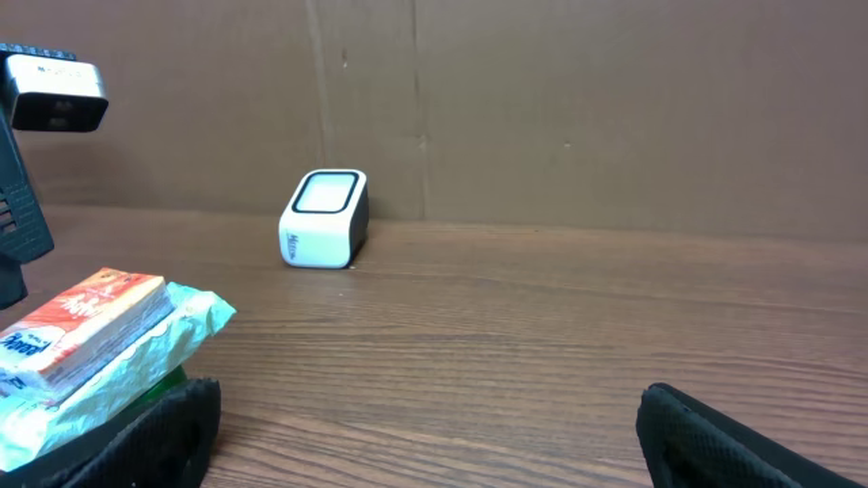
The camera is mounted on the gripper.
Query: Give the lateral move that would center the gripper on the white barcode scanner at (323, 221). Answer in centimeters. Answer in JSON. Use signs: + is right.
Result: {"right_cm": -12.6}
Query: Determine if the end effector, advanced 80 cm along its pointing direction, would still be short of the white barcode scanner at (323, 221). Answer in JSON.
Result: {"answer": false}
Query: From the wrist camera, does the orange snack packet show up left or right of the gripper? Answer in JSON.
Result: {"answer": "left"}
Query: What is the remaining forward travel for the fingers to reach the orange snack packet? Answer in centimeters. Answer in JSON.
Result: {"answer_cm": 9.8}
